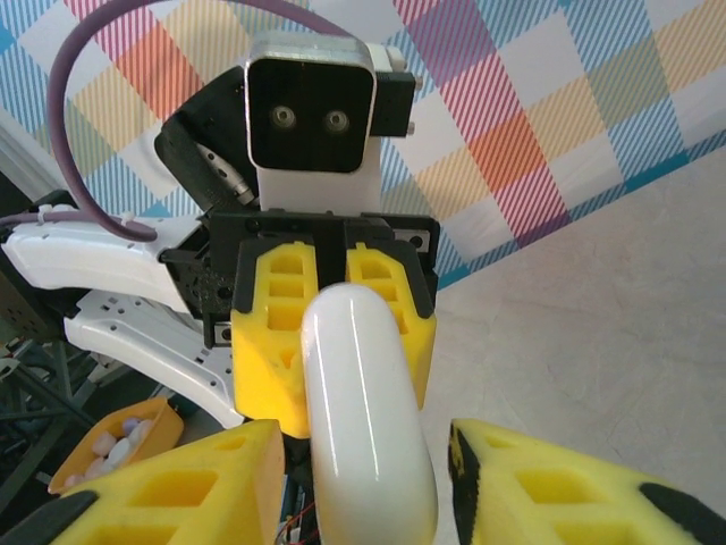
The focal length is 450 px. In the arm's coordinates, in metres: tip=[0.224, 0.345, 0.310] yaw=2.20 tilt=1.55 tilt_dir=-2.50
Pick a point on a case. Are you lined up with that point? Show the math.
Case: at (363, 421)
Where the gripper would land if lowered straight down: (364, 442)
Error right in the image ~ 0.004 m
Error up in the image ~ -0.004 m
Image right, in the arm's axes = (cos(yaw), sin(yaw)) = (cos(2.20), sin(2.20)) = (-0.589, 0.808)
Image up, in the arm's axes = (-sin(yaw), cos(yaw)) = (-0.808, -0.589)
Move = error right * image right + error up * image up = 0.004 * (-0.589, 0.808) + (-0.004) * (-0.808, -0.589) = (0.001, 0.006) m
New position = tip + move = (0.224, 0.345) + (0.001, 0.006) = (0.225, 0.351) m
Distance to move = sqrt(0.001**2 + 0.006**2) = 0.006 m
Lined up (within 0.02 m)? 0.006 < 0.02, so yes
